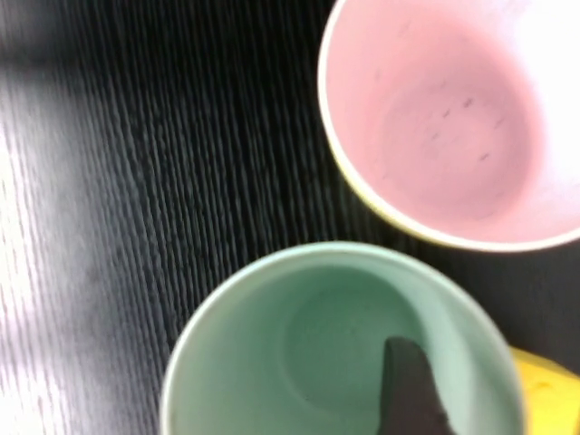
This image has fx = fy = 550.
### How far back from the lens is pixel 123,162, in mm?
Close to 239 mm.

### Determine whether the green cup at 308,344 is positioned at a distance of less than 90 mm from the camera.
No.

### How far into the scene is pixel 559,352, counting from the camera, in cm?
Estimated at 21.0 cm.

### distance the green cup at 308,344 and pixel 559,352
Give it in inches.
That's roughly 3.8 in.

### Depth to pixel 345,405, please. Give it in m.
Approximately 0.216 m.

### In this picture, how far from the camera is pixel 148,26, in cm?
Depth: 23.9 cm.

